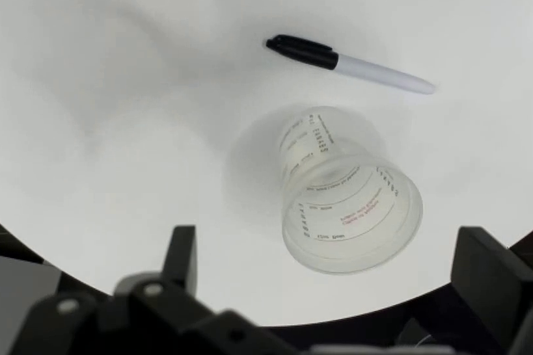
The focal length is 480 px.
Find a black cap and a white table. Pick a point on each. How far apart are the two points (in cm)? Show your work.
Black cap: at (304, 51), depth ≈ 35.1 cm
White table: at (42, 149), depth ≈ 38.5 cm
Gap in the image plane ≈ 21.8 cm
Depth gap = 38.5 - 35.1 = 3.4 cm
Total distance = sqrt(gap in the image plane^2 + depth gap^2) = sqrt(21.8^2 + 3.4^2) = 22.1 cm
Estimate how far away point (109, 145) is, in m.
0.389
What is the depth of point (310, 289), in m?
0.500
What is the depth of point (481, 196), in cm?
45.1
